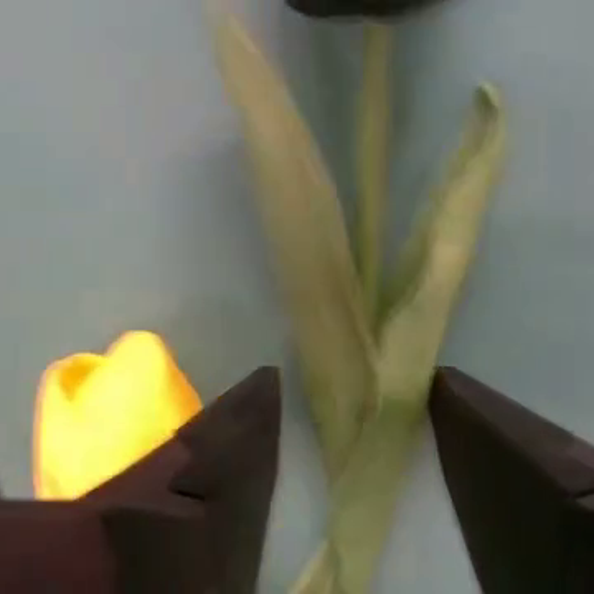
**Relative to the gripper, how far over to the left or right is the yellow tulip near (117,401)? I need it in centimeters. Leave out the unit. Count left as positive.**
+4.8

